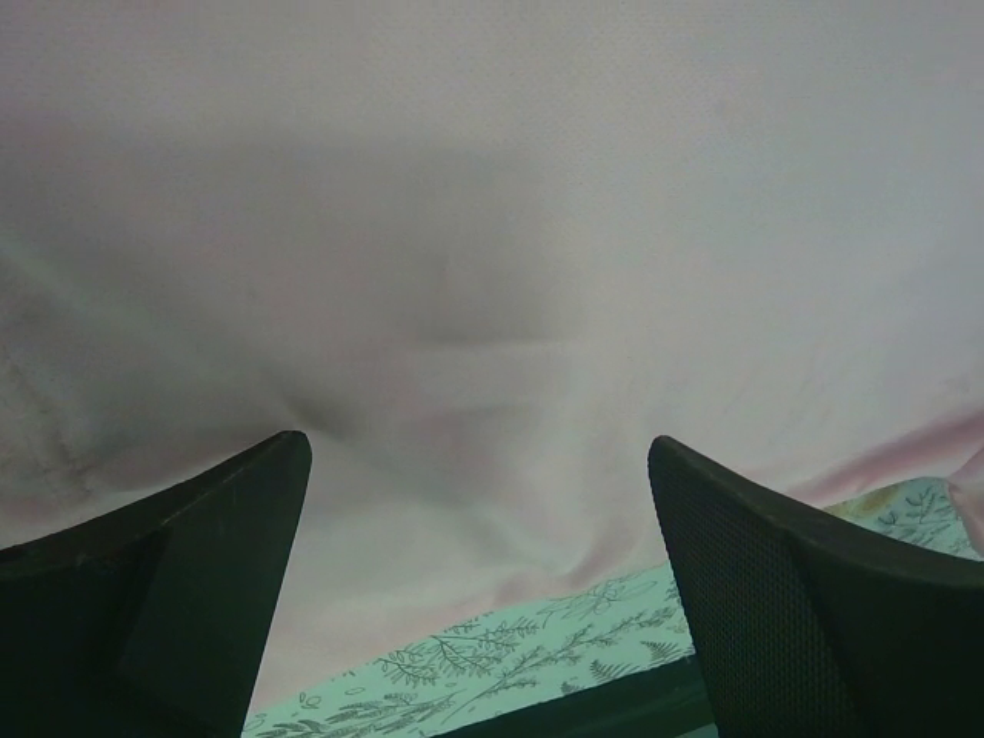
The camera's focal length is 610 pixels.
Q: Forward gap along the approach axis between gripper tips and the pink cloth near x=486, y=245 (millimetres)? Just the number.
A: 37
